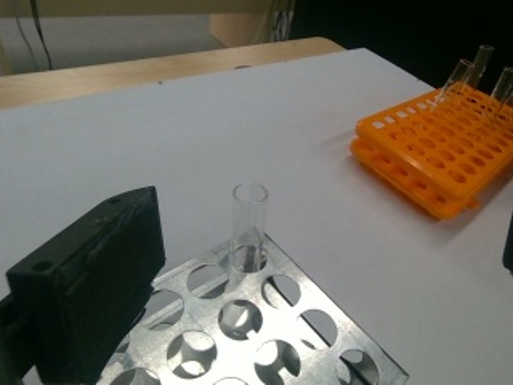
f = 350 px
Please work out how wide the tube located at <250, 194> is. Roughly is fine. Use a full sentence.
The real width of the tube located at <250, 194> is roughly 14 millimetres.
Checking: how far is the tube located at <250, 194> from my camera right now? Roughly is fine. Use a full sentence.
The tube located at <250, 194> has a depth from the camera of 149 millimetres.
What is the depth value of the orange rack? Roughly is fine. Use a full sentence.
Judging by eye, the orange rack is 339 millimetres from the camera.
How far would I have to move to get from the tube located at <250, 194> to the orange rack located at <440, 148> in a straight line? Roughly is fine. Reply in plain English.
Straight-line distance, the tube located at <250, 194> to the orange rack located at <440, 148>: 252 millimetres.
